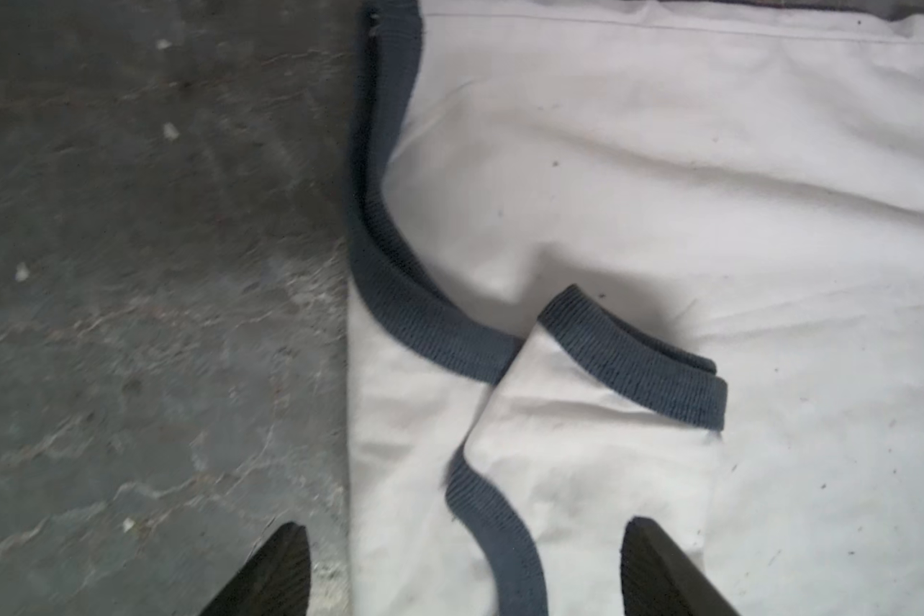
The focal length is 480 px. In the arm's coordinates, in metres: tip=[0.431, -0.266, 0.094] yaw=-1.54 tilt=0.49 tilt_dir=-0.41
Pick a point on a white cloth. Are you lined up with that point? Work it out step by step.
White cloth: pixel (859, 202)
Spot straight below the gripper: (418, 441)
Gap right in the image ≈ 0.183 m
Gap up in the image ≈ 0.080 m
Image right, in the arm's axes = (cos(yaw), sin(yaw)) = (cos(-1.54), sin(-1.54)) = (0.031, -1.000)
Image up, in the arm's axes = (-sin(yaw), cos(yaw)) = (1.000, 0.031)
Move = gap right · image right + gap up · image up = 0.183 · (0.031, -1.000) + 0.080 · (1.000, 0.031) = (0.086, -0.181) m
Goal = tip + move = (0.431, -0.266) + (0.086, -0.181) = (0.517, -0.447) m
Length of the move = √(0.086² + (-0.181)²) = 0.200 m
Lined up (within 0.02 m)? 0.200 ≥ 0.02, so no
